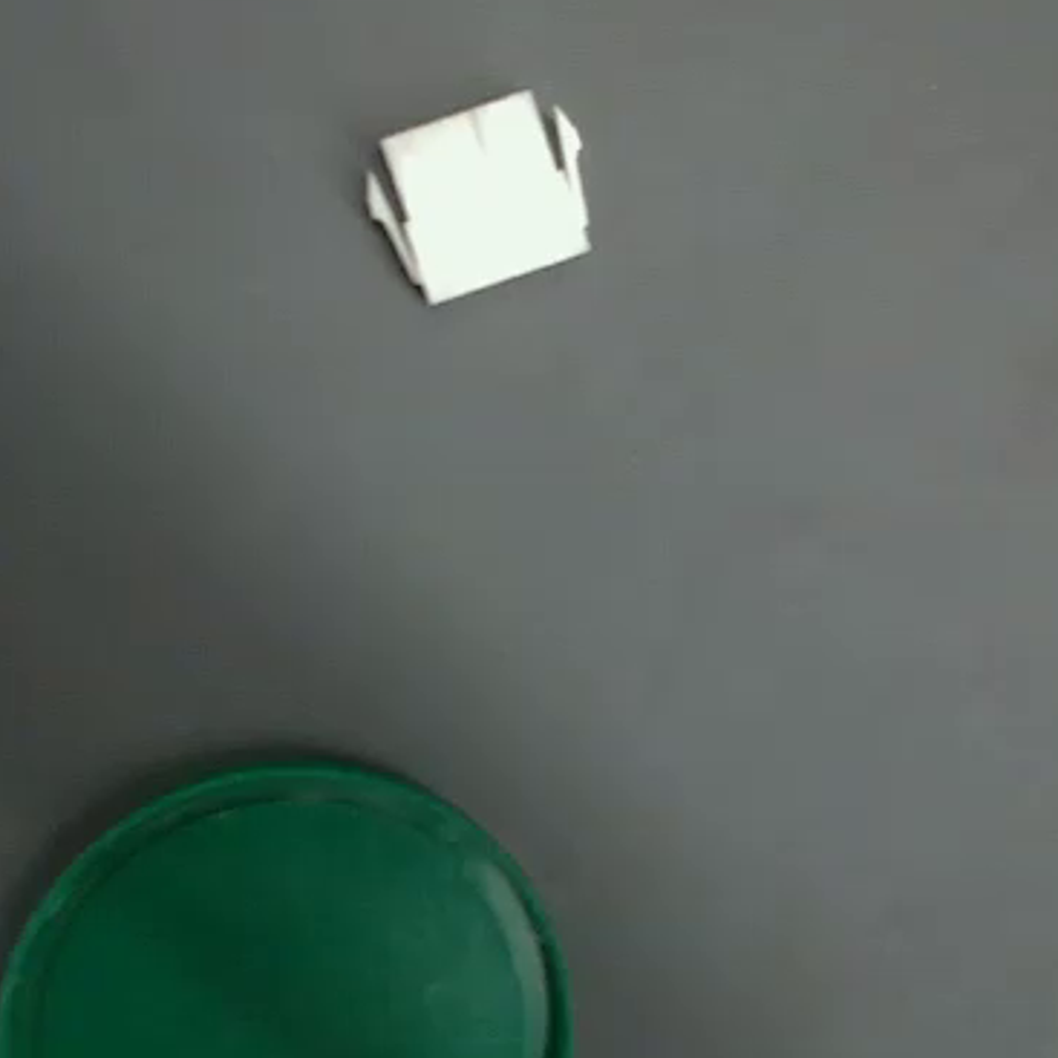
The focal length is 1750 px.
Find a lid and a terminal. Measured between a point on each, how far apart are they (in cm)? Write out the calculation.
Lid: pixel (281, 990), depth ~ 27.5 cm
Terminal: pixel (482, 197), depth ~ 25.6 cm
Offset across the image ~ 12.5 cm
Depth offset = 27.5 - 25.6 = 1.9 cm
Total distance = sqrt(offset across the image**2 + depth offset**2) = sqrt(12.5**2 + 1.9**2) = 12.6 cm
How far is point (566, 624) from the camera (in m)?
0.276
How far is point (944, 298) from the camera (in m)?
0.276
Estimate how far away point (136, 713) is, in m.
0.271
